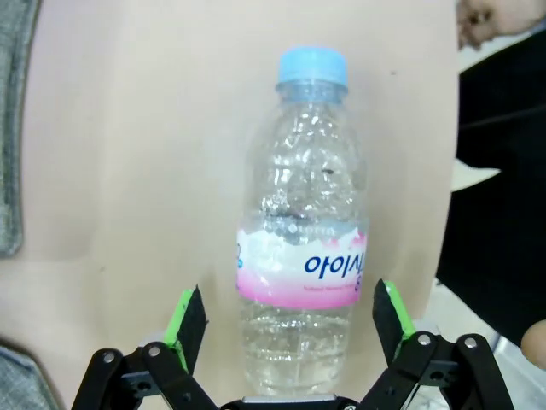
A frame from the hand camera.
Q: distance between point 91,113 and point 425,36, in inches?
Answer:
Straight line: 7.9 inches.
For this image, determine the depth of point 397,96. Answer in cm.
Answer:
Roughly 15.5 centimetres from the viewpoint.
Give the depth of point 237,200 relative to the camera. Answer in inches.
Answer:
Roughly 6.4 inches.
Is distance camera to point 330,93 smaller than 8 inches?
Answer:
yep
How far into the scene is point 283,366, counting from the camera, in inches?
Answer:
Somewhere near 5.1 inches.
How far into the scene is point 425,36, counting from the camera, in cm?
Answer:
It's roughly 14.9 centimetres from the lens.
